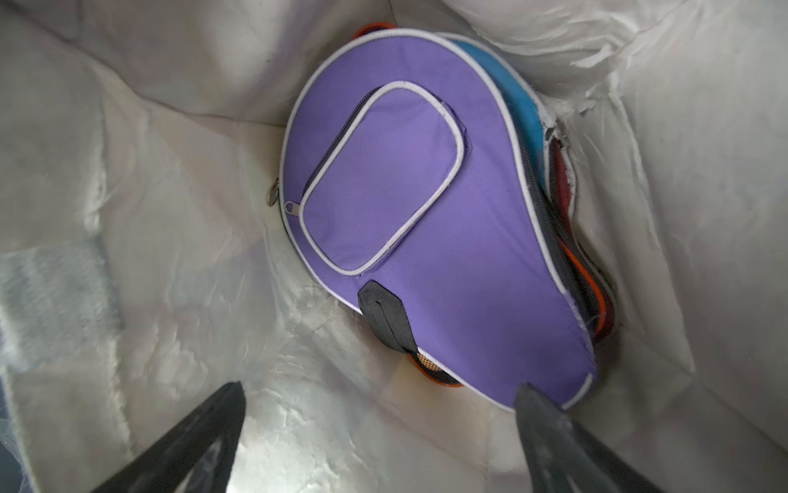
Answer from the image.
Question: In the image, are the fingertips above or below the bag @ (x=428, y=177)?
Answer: Below.

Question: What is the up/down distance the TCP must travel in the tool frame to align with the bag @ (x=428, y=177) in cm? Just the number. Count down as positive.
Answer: -4.3

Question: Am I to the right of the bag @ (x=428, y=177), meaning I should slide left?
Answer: Nope.

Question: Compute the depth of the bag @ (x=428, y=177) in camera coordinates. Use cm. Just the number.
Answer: 18.2

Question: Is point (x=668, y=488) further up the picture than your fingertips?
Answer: Nope.

